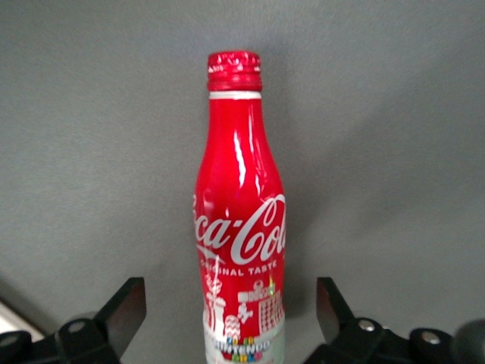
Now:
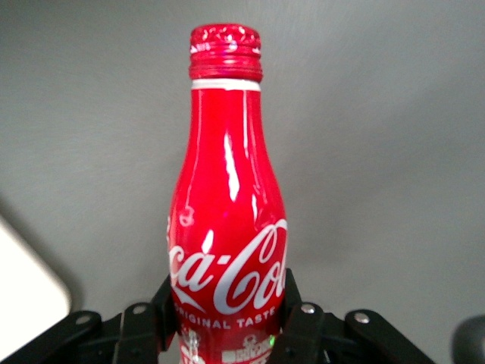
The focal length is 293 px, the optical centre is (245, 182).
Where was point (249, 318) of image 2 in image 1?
moved
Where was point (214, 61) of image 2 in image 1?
moved
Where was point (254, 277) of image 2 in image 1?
moved
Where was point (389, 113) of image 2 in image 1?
[458, 54]
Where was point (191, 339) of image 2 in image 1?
moved
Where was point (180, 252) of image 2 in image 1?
moved
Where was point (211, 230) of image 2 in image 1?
moved
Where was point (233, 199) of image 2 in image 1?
moved
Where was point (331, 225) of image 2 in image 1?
[381, 229]
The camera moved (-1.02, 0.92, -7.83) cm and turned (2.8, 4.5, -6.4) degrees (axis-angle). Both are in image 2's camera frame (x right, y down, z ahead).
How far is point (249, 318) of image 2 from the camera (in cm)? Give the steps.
Match in image 1: it moved, so can't triangulate
Depth by eye: about 10.6 cm
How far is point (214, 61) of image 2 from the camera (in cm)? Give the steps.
Match in image 1: it moved, so can't triangulate
Depth by eye: about 9.7 cm
